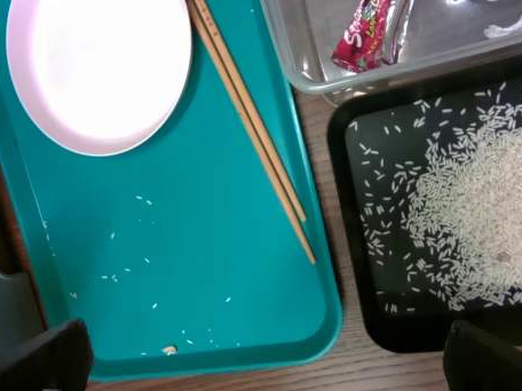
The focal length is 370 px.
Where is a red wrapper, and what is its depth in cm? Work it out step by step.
Pixel: (372, 41)
Endpoints: (350, 23), (402, 44)
Span in pixels = √((402 − 350)² + (44 − 23)²) = 56 px
Real span ≈ 4.0 cm
Distance = focal length × real span ÷ span in pixels = 370 × 4.0 ÷ 56 = 26.4 cm
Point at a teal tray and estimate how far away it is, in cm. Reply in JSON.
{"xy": [229, 297], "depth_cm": 33.9}
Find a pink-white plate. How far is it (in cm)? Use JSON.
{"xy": [100, 52], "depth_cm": 33.4}
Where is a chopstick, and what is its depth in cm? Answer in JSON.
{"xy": [229, 80], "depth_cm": 30.4}
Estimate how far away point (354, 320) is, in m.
0.310
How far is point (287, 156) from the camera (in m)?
0.303
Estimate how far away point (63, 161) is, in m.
0.365
